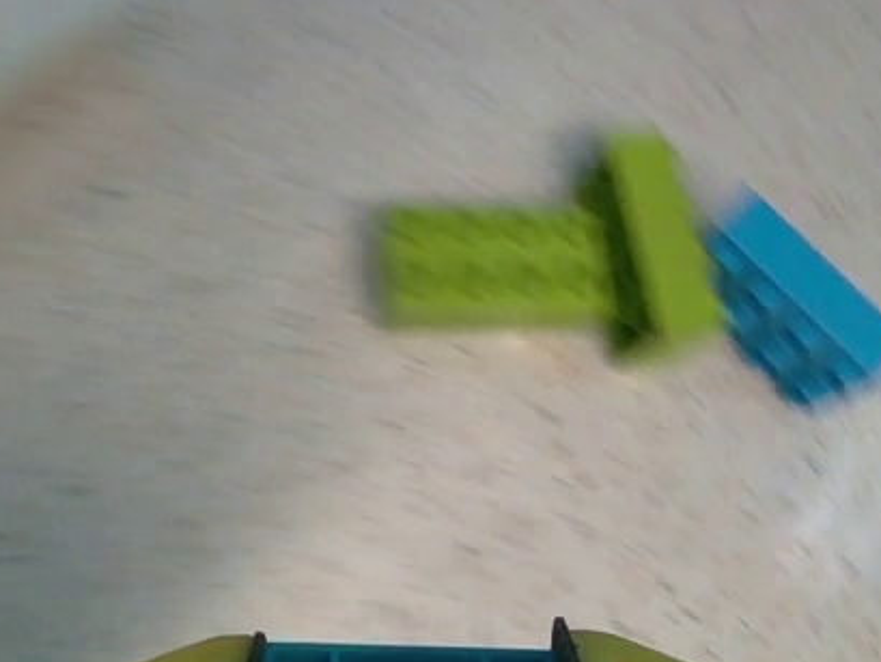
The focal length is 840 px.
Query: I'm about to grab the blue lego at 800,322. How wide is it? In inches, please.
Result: 1.4 inches.
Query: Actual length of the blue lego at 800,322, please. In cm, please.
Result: 5.9 centimetres.
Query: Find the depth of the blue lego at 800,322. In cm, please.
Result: 23.9 centimetres.
